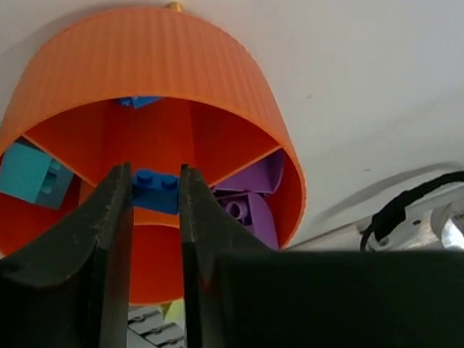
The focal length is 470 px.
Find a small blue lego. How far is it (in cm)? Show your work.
Pixel: (154, 190)
Endpoints: (152, 208), (160, 173)
Size in pixels = sqrt((160 - 152)**2 + (208 - 173)**2) = 36 px
Physical size ~ 1.1 cm
Depth = focal length * physical size / size in pixels = 470 * 1.1 / 36 = 14.4 cm
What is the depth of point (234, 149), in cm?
20.5
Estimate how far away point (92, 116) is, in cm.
22.5
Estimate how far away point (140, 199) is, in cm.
14.1
